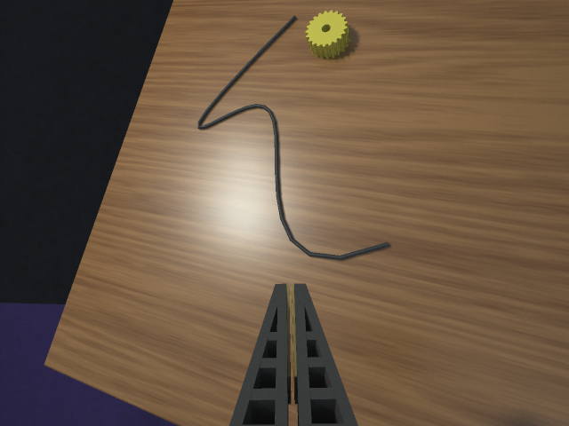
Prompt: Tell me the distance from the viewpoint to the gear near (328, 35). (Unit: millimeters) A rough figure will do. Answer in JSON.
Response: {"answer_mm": 354}

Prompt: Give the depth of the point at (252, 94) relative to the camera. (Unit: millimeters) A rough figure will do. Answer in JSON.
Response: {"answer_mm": 387}

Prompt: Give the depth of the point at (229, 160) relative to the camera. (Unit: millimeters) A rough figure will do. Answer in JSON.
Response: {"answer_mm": 374}

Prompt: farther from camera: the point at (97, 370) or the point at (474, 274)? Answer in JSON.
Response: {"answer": "point at (97, 370)"}

